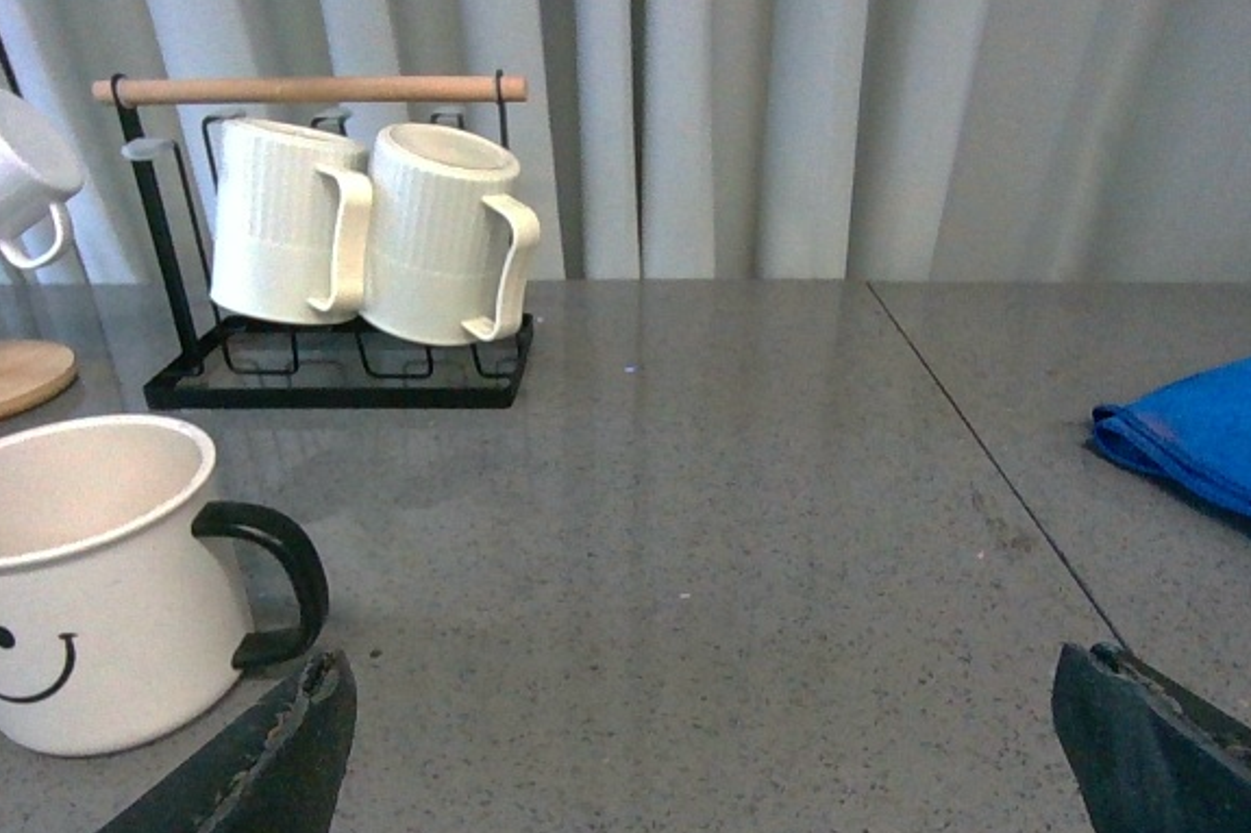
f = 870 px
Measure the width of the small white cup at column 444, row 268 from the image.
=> 8.9 centimeters.
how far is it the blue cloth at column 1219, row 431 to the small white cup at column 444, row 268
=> 40.1 centimeters.
